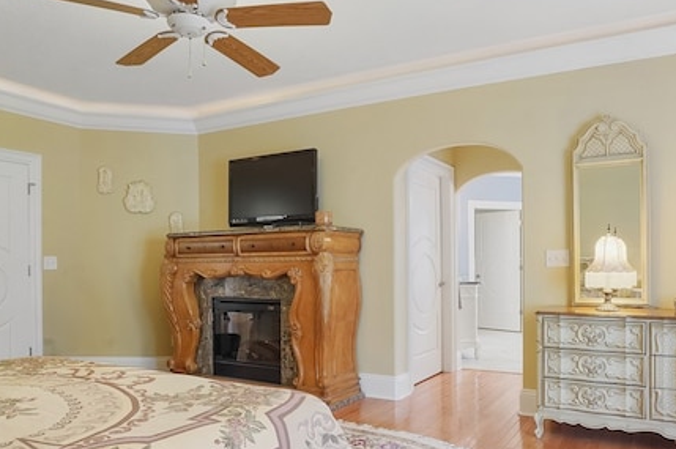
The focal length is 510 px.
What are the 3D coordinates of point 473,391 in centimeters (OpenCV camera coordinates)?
(121, 149, 437)

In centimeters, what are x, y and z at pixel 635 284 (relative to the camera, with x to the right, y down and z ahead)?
(196, 39, 319)

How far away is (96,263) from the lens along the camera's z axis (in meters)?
5.42

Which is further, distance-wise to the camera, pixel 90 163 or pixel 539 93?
pixel 90 163

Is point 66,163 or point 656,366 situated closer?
point 656,366

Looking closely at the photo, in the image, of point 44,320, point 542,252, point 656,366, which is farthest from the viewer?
point 44,320

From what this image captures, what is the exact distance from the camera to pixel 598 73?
11.6ft

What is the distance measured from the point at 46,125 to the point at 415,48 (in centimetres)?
366

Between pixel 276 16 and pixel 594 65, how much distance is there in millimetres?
2375

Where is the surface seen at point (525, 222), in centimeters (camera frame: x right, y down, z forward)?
(140, -1, 371)

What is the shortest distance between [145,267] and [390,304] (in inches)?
108

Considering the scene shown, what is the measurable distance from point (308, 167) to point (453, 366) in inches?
100

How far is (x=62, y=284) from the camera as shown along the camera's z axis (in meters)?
5.26

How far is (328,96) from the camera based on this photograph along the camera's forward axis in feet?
15.4

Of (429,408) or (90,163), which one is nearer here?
(429,408)

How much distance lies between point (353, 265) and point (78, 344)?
2984mm

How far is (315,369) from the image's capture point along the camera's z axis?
13.1 feet

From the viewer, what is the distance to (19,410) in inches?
61.8

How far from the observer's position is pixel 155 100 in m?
5.24

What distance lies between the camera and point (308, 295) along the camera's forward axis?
4.06 m

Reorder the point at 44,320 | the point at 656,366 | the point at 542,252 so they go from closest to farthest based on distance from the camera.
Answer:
the point at 656,366 < the point at 542,252 < the point at 44,320

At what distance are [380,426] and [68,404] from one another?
7.48 feet

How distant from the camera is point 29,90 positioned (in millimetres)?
4991
